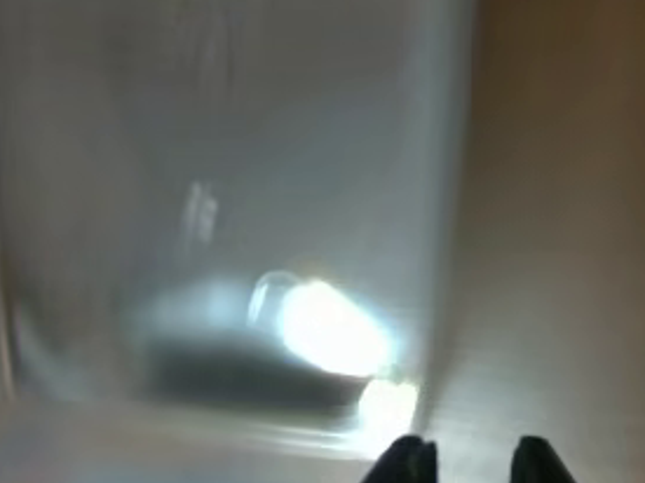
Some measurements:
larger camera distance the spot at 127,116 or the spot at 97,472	spot at 97,472
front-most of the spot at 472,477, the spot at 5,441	spot at 472,477
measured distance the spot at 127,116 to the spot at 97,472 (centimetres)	14.2
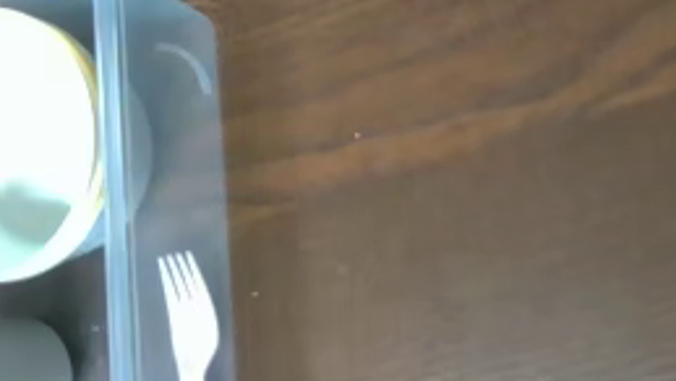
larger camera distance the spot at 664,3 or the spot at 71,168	spot at 71,168
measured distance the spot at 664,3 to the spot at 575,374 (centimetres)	15.7
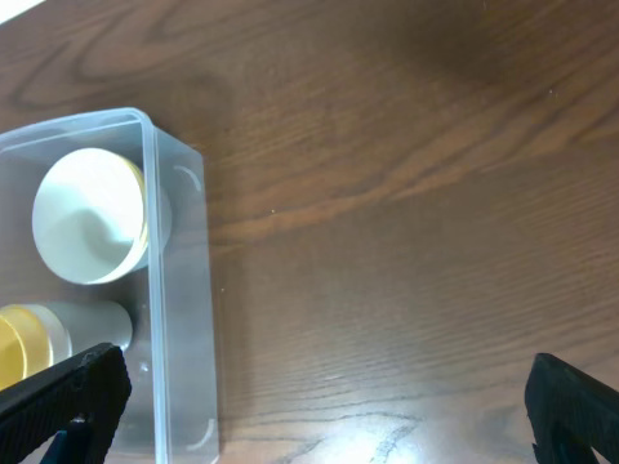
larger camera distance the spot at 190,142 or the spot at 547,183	spot at 190,142
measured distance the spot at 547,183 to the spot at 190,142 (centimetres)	32.1
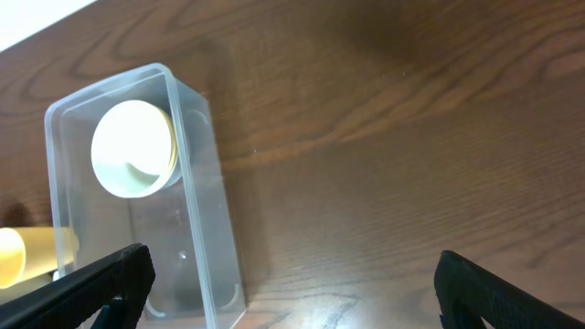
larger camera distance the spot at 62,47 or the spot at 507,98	spot at 62,47
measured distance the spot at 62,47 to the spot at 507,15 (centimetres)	63.9
